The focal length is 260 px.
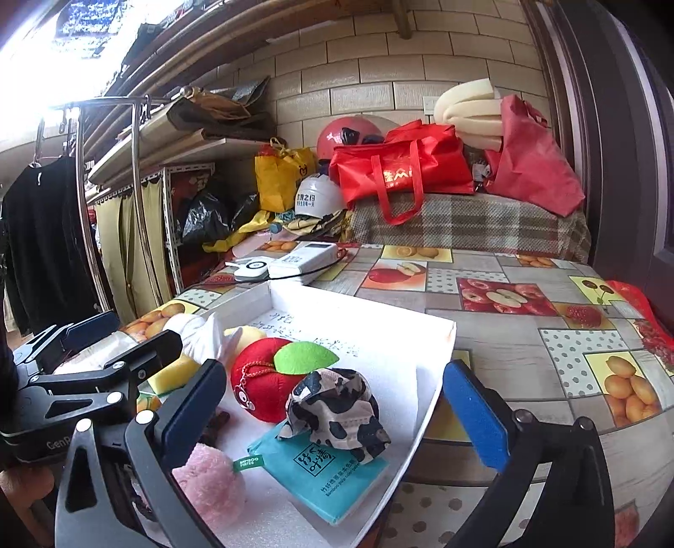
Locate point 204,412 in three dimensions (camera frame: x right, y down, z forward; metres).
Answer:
(-0.048, 0.048, 0.081)

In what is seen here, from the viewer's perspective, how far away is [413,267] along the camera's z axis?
0.485 meters

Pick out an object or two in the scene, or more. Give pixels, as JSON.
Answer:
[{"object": "clothes rail", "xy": [81, 168]}]

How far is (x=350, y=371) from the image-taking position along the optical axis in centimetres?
15.9

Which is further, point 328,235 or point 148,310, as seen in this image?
point 148,310

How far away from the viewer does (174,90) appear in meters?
1.090

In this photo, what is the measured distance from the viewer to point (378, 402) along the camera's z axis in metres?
0.197

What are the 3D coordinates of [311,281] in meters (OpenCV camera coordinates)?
(-0.039, -0.007, 0.447)

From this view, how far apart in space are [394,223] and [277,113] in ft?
2.761

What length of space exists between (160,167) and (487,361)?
119.6cm

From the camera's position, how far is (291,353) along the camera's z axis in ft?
0.582

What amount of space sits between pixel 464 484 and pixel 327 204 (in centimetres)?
85.8

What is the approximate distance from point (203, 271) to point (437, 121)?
3.758ft

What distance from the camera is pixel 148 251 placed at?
746mm

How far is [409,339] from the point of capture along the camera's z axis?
0.249 m

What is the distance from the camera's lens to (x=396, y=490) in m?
0.126

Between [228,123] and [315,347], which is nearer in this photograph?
[315,347]

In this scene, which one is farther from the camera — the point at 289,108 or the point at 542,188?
the point at 289,108
